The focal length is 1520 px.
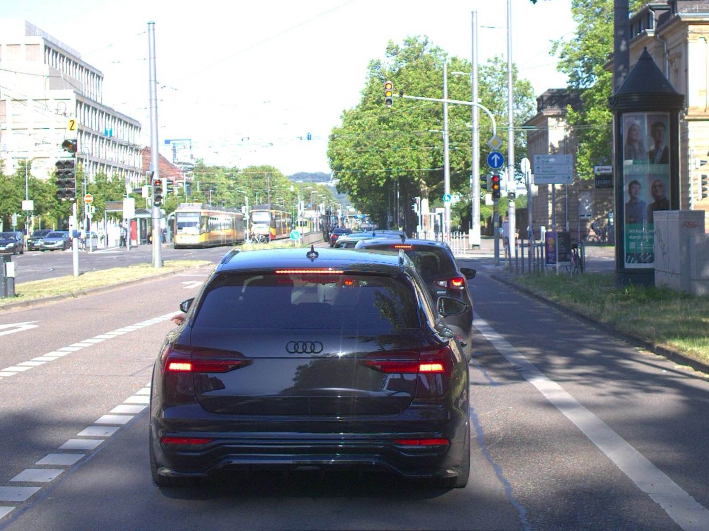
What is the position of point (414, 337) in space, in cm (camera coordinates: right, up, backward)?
(33, -39, -823)

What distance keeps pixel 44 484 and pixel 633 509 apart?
356 centimetres

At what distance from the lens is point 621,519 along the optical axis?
825 centimetres

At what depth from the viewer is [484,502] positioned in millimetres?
8782

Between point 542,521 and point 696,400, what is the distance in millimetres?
6299

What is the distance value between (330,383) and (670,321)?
612 inches

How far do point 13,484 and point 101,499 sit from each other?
78cm

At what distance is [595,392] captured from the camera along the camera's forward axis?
581 inches

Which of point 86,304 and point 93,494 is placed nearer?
point 93,494

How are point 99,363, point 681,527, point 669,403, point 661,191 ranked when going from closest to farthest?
point 681,527, point 669,403, point 99,363, point 661,191

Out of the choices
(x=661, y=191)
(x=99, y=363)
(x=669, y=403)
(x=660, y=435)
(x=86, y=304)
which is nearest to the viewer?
(x=660, y=435)

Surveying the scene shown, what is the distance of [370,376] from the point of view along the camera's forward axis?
26.9 ft

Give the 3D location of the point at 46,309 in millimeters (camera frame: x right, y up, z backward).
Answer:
(-5711, -801, -28223)

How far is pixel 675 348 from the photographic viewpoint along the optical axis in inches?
751

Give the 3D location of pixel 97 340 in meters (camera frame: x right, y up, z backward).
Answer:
(-3.50, -1.02, -20.73)

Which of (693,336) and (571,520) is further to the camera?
(693,336)

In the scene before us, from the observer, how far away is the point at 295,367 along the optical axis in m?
8.16

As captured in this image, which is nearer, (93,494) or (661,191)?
(93,494)

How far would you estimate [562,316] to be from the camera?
1089 inches

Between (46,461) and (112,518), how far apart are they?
2111 millimetres

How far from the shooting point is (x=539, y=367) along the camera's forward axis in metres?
17.8

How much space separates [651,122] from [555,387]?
18.8m

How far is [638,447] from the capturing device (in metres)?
11.0
